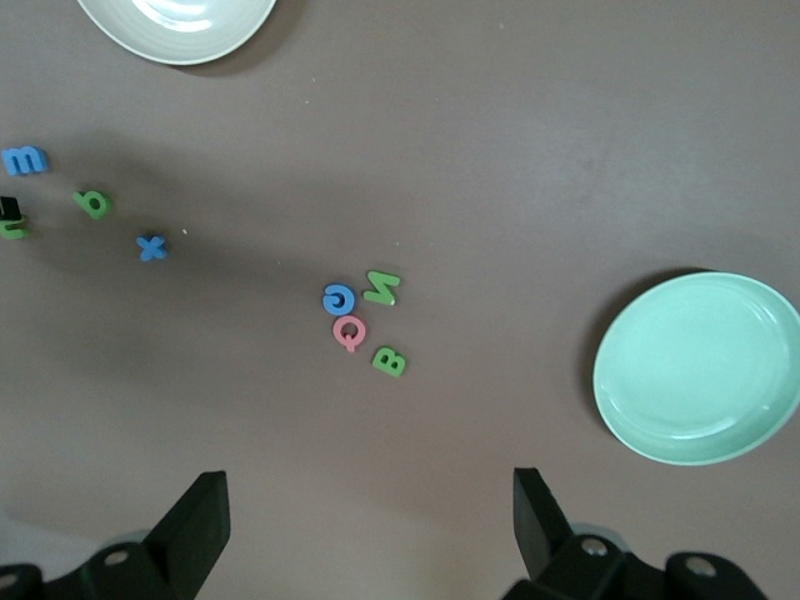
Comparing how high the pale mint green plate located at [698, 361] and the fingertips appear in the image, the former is higher.
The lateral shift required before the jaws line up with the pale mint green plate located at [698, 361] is 31 cm to the right.
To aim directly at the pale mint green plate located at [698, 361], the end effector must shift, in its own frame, down.
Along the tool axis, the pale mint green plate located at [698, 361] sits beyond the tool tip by 31 cm.
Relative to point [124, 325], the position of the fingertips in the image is lower.
